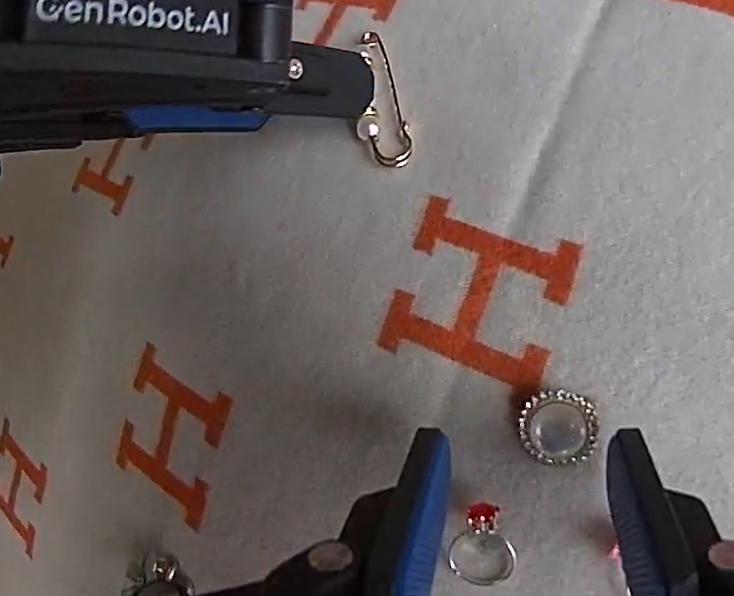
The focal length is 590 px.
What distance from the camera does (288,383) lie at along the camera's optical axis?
16.9 cm

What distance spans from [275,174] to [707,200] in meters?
0.132

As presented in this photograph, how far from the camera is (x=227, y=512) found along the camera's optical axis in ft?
0.555

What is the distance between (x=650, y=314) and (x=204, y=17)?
0.117m

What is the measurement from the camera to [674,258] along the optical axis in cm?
13.0

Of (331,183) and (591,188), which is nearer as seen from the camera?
(591,188)

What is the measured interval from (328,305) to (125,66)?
0.329 ft

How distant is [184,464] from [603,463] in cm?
12.8

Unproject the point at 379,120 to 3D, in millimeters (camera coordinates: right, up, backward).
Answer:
(2, 54, -176)

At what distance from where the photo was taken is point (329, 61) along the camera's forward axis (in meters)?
0.151

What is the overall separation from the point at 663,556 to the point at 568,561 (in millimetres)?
59

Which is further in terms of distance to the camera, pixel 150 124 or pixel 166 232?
pixel 166 232

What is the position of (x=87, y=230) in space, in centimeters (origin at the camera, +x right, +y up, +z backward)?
(-12.1, 2.7, -23.0)

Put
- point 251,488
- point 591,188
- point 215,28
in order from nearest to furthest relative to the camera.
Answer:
point 215,28 → point 591,188 → point 251,488

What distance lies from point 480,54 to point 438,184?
4.6 cm

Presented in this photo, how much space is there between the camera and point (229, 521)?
6.63 inches

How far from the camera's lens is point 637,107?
143 mm

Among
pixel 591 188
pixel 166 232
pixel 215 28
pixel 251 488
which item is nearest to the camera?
pixel 215 28

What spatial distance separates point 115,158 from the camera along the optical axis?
0.765ft

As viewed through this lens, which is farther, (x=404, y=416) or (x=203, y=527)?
(x=203, y=527)

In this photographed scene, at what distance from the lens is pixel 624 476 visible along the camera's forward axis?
0.315 ft

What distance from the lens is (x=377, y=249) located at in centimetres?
16.6

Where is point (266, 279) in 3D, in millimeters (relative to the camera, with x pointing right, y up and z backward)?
(-32, 5, -181)
